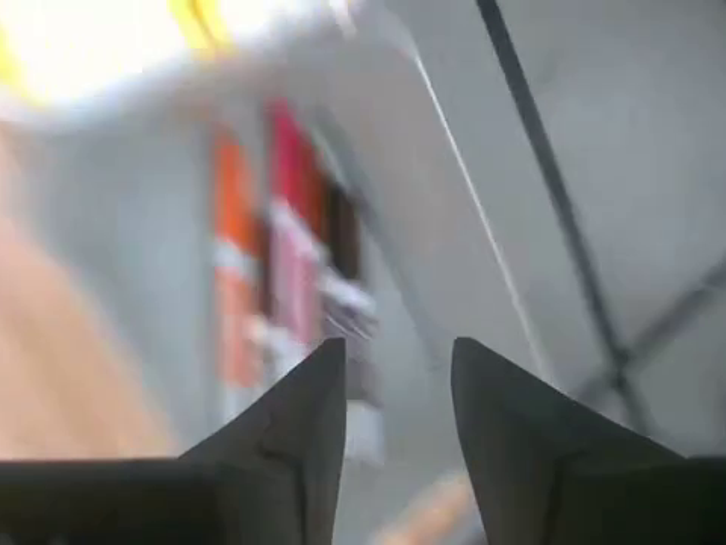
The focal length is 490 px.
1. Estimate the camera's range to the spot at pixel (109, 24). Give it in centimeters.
Depth: 19.6cm.
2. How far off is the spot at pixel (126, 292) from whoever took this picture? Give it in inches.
It's roughly 8.1in from the lens.
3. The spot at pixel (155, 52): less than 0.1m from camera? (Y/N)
N.
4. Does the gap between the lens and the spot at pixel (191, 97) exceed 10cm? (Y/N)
Y.
